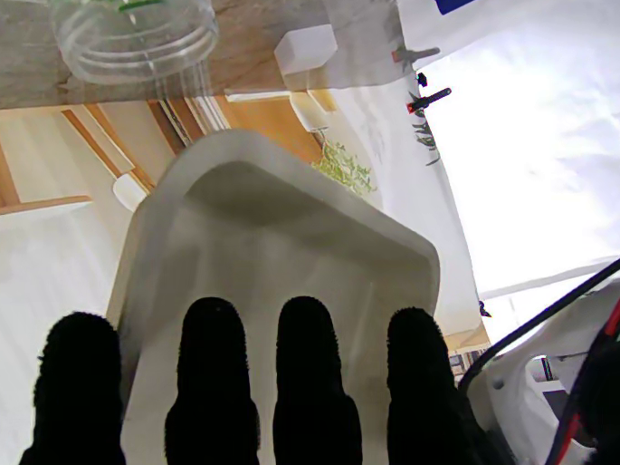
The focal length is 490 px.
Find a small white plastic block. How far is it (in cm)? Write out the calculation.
Location: (306, 48)
Edge pixels: (275, 55), (336, 42)
Size in the image = √((336 - 275)² + (55 - 42)²) = 62 px
Physical size ≈ 7.5 cm
Depth = focal length · physical size / size in the image = 490 · 7.5 / 62 = 59.3 cm
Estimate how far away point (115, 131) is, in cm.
58.3
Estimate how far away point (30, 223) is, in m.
0.486
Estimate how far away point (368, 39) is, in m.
0.692
